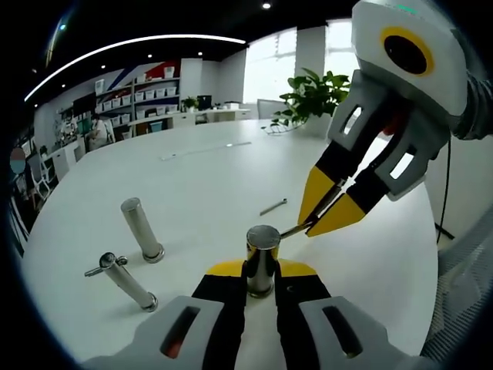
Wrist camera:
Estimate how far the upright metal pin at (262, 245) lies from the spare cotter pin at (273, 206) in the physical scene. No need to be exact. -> 14 cm
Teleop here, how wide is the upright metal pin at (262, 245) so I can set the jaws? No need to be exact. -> 2 cm
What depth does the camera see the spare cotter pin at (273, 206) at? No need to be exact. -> 22 cm
